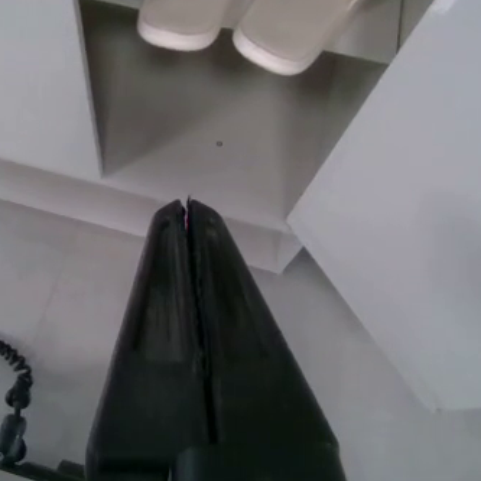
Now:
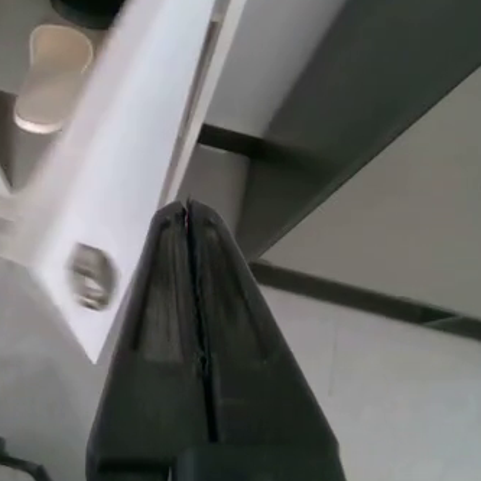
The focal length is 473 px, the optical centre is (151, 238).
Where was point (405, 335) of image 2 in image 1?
out of view
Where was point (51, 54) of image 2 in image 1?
out of view
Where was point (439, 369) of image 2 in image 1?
out of view
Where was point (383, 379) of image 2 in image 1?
out of view
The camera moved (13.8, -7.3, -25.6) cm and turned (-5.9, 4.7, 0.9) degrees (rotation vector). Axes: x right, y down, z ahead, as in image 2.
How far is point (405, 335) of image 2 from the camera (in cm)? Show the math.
In image 1: out of view, so can't triangulate
Estimated depth ≈ 107.3 cm
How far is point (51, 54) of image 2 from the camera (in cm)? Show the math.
In image 1: out of view, so can't triangulate
Estimated depth ≈ 71.7 cm
